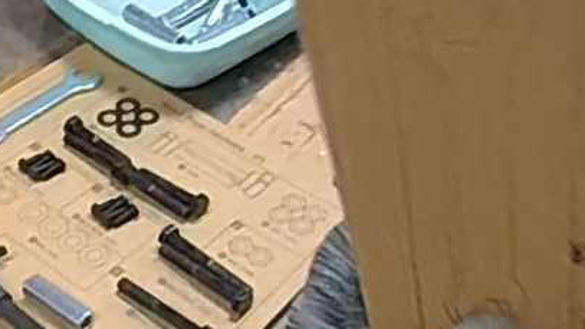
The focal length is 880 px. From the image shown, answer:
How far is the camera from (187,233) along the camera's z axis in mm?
619

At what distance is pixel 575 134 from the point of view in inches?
9.58

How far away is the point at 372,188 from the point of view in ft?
0.828

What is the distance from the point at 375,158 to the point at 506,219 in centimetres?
4.5

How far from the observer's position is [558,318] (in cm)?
28.3

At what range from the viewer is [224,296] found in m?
0.571

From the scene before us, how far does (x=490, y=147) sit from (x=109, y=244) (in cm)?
40.5

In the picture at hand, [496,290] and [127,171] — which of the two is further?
[127,171]

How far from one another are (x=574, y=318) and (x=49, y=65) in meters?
0.560

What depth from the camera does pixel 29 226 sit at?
1.999ft

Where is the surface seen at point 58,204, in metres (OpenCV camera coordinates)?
(-0.168, 0.029, 0.625)

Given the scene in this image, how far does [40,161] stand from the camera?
653 millimetres

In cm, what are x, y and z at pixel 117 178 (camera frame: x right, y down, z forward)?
(-12.9, 1.1, 64.2)

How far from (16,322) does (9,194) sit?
120 millimetres

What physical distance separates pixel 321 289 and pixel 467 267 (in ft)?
0.187

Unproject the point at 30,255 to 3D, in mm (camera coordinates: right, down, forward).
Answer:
(-176, 61, 587)

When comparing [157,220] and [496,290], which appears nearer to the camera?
[496,290]

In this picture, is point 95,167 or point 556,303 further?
point 95,167

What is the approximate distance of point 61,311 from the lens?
550mm

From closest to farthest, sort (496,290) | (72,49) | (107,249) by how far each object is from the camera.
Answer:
1. (496,290)
2. (107,249)
3. (72,49)

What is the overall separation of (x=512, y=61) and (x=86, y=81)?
54.6 centimetres

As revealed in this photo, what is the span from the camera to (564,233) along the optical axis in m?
0.264

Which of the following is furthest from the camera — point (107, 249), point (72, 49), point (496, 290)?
point (72, 49)
